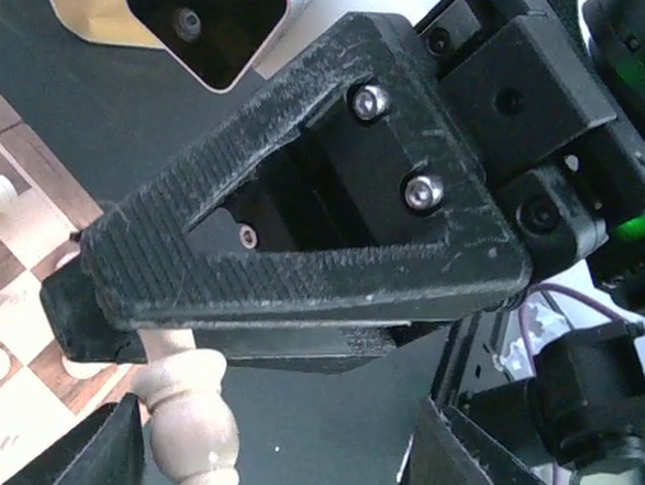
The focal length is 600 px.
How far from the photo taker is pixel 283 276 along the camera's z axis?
9.6 centimetres

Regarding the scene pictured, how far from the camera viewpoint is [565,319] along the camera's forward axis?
735mm

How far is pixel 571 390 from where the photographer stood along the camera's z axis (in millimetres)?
405

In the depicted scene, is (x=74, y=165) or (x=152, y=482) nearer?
(x=152, y=482)

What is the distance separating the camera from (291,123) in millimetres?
109

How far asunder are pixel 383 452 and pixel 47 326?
0.816 ft

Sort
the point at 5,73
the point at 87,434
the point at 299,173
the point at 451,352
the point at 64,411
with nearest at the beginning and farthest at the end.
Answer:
1. the point at 87,434
2. the point at 299,173
3. the point at 64,411
4. the point at 5,73
5. the point at 451,352

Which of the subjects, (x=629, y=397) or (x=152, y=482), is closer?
(x=152, y=482)

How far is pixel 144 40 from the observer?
397mm

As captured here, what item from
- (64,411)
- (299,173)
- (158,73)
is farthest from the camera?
(158,73)

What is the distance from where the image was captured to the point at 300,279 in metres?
0.10

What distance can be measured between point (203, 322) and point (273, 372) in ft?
0.92

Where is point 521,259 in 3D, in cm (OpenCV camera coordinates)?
(3.7, 0.3, 11.6)

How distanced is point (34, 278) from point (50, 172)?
57 mm

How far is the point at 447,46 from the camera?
13.6 centimetres

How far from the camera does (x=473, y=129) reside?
0.13m

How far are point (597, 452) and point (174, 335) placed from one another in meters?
0.38

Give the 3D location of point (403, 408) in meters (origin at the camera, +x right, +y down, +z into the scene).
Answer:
(0.058, 0.121, 0.442)

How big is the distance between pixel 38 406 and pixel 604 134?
218mm

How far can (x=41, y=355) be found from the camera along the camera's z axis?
0.780 ft

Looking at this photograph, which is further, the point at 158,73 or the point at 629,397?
the point at 158,73

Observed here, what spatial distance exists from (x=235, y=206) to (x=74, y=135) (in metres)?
0.22

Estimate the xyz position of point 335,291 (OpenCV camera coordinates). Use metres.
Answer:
(0.002, 0.008, 0.099)
